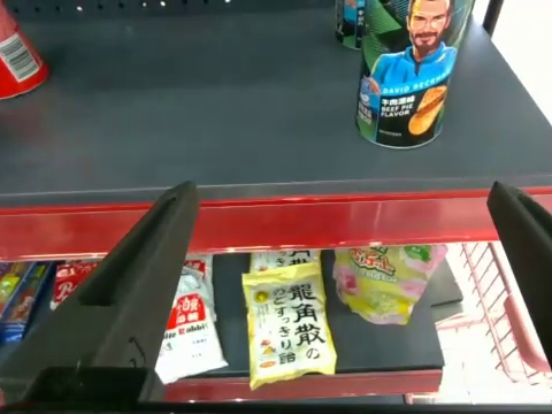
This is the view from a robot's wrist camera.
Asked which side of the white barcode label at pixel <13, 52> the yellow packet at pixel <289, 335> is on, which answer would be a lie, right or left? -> Left.
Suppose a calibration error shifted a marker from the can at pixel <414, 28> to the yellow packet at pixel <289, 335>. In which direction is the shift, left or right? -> Left.
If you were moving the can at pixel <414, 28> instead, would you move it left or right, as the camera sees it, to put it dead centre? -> Left.
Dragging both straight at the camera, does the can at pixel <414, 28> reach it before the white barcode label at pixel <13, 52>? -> Yes.
